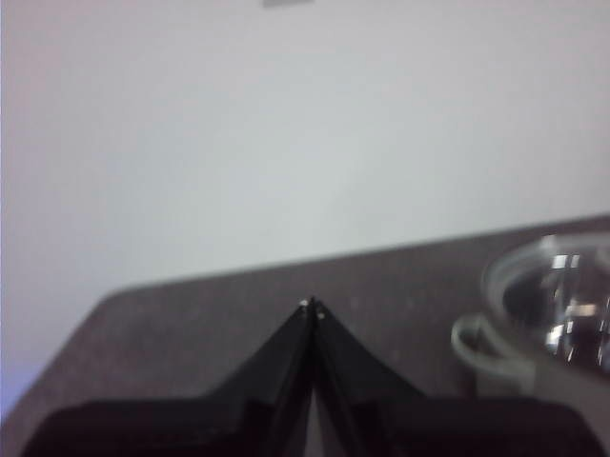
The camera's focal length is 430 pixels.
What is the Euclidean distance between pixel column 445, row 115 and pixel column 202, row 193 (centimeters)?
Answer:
It's about 44.5cm.
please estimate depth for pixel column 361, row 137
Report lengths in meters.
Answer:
It's about 0.754m away.
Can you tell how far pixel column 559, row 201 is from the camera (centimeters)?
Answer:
Approximately 83.4cm.
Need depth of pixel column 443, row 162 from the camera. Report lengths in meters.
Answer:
Depth: 0.783m.
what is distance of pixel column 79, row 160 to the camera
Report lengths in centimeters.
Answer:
I'd estimate 72.8cm.
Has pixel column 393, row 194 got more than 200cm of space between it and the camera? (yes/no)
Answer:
no
